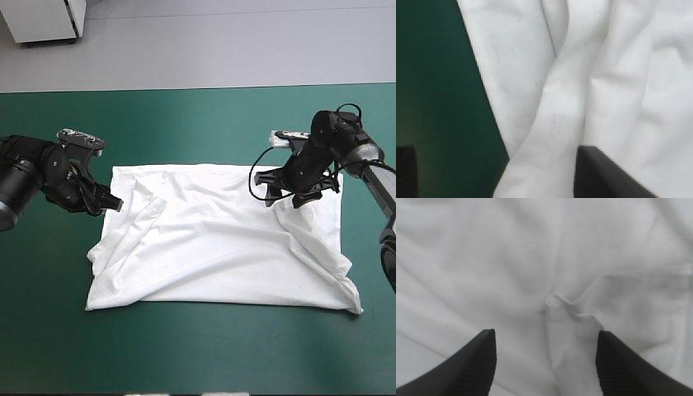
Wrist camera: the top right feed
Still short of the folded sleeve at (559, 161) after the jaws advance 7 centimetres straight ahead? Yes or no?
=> yes
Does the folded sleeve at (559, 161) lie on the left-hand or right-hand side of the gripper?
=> From what I can see, right.
